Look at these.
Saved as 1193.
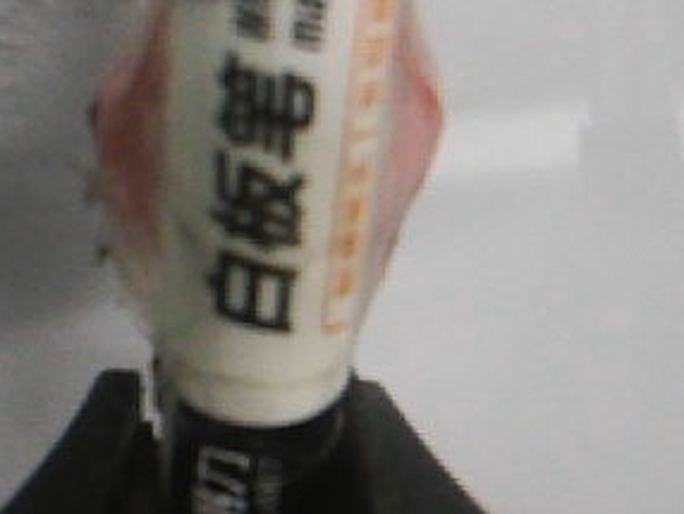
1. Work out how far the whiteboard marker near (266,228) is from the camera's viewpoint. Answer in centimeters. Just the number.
8.2
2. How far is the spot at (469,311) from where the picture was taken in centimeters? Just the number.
17.2
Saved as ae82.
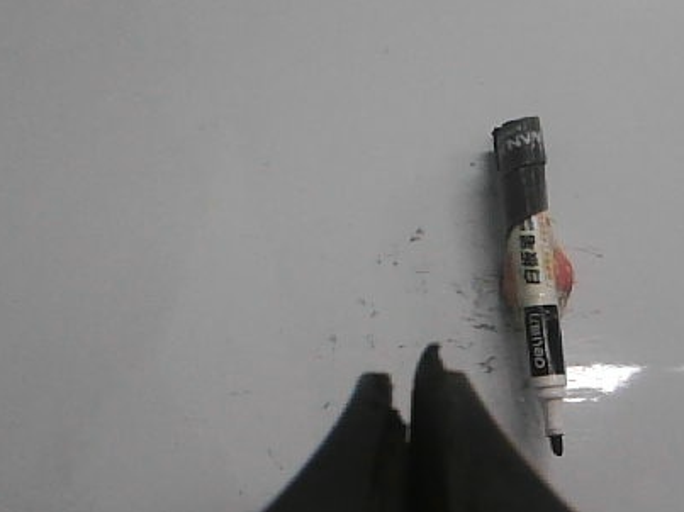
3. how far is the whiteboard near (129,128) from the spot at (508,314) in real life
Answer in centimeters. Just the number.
19.4
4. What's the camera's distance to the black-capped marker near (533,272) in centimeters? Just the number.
32.7
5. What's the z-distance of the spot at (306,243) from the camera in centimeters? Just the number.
37.2
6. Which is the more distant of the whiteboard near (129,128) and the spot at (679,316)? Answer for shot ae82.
whiteboard near (129,128)
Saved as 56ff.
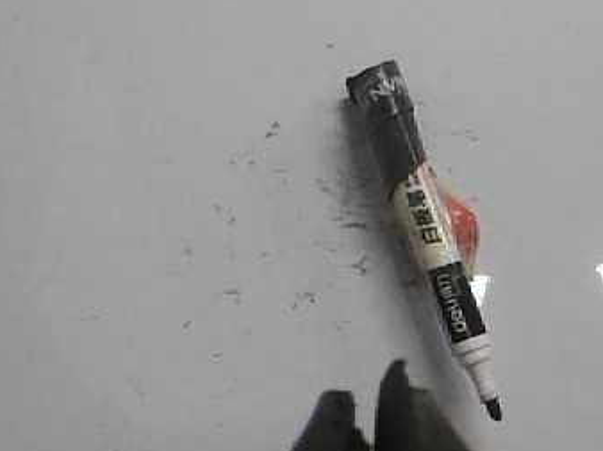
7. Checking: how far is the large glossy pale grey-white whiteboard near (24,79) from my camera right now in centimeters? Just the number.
36.5
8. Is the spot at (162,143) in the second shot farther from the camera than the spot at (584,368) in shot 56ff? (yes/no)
yes
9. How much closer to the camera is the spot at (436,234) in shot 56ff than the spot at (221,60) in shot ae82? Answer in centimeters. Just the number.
8.2
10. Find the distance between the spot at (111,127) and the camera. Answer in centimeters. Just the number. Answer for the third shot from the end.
8.9
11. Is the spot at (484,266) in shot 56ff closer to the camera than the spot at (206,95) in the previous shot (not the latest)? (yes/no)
yes
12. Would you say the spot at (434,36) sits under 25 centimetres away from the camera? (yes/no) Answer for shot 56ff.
no
